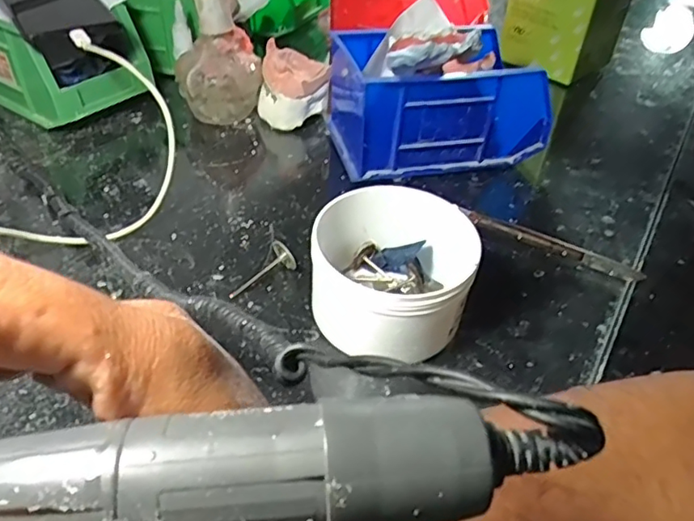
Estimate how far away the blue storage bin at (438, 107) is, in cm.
49.7
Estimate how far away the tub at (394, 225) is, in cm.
33.9
